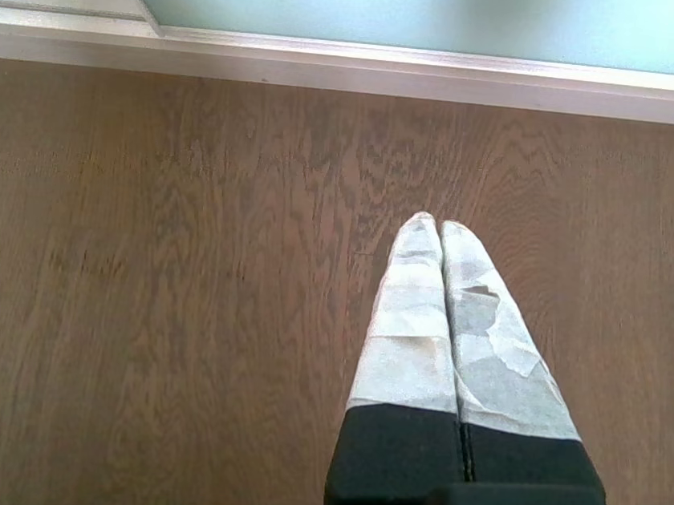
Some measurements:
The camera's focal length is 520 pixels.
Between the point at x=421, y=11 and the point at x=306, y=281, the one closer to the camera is the point at x=421, y=11.
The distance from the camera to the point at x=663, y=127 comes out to sixty-four centimetres.
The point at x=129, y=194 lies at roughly sixty-eight centimetres from the camera.
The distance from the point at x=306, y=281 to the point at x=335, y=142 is nineteen centimetres.
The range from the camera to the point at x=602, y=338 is sixty centimetres.
